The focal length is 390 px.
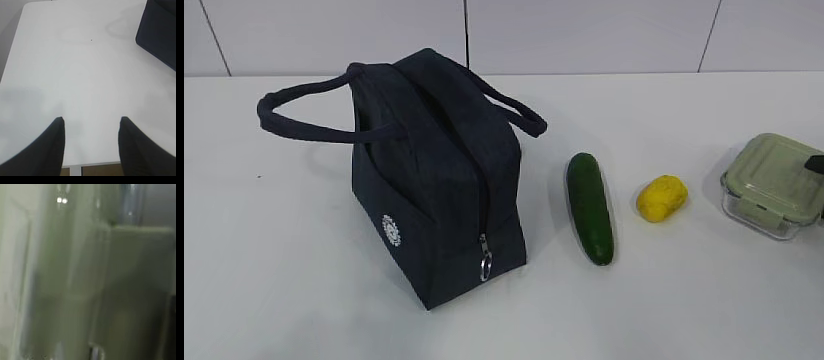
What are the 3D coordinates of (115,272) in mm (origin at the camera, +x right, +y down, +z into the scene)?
(7, 0, 95)

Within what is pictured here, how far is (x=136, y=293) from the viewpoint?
101mm

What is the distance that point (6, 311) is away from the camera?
0.143 metres

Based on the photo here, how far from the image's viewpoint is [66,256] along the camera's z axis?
0.095 meters

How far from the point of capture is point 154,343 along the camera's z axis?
113 mm

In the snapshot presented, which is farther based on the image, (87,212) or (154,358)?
(154,358)

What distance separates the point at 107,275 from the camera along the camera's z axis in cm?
9.4

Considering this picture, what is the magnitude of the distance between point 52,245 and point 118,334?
28mm

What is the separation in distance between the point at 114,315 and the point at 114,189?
0.031m

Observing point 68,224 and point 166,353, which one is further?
point 166,353

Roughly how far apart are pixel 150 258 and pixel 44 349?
3.6 centimetres

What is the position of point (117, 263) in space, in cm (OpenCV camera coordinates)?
(0.7, -0.2, 9.4)

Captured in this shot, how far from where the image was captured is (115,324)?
100 millimetres

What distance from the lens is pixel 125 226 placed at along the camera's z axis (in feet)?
0.303

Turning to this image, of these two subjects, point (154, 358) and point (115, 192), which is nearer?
point (115, 192)

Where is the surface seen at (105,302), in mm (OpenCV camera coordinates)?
(4, 7, 97)

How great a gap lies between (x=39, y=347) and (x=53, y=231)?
0.032 m

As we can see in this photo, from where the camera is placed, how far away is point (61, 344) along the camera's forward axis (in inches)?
3.99

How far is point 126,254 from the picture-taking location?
0.094 m
